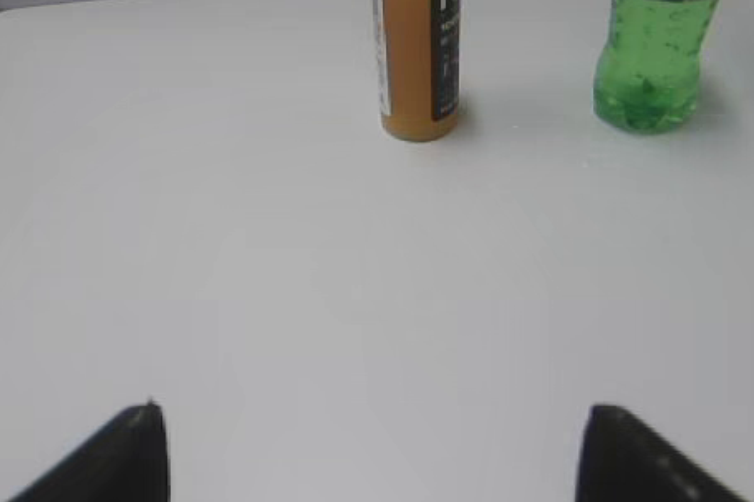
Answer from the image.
sideways alignment to the sprite at 665,10	Right by 0.15 m.
Hand cam up/down from the gripper's centerline for the sprite at 665,10	Up.
forward end effector travel left to the sprite at 665,10	0.33 m.
